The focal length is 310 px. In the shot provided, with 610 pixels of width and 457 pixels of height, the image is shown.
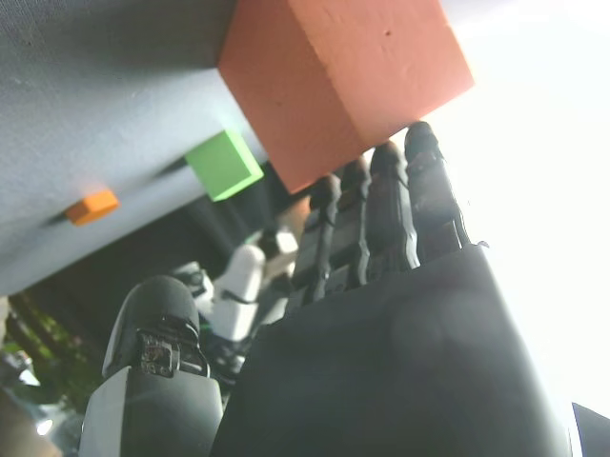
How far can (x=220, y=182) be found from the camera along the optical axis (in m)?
0.393

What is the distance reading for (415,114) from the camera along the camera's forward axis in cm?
16.5

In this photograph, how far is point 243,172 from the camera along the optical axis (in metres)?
0.388

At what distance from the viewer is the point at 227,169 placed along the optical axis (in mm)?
389
